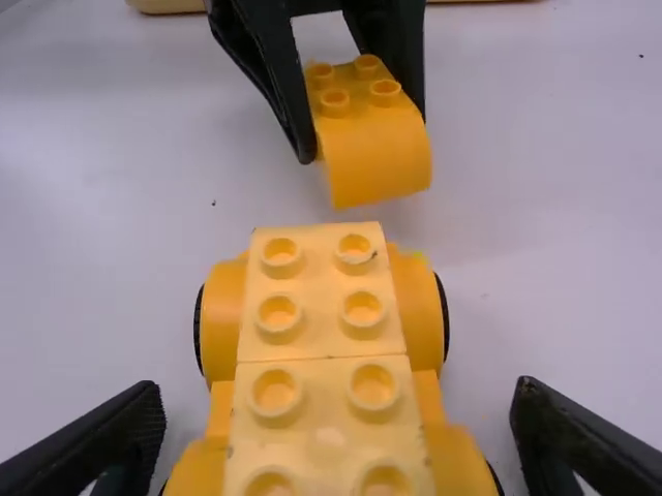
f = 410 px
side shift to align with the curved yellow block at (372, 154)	1 cm to the right.
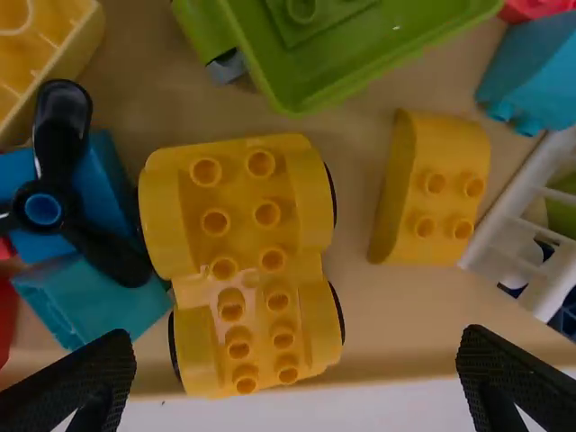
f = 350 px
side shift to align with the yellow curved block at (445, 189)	5 cm to the right.
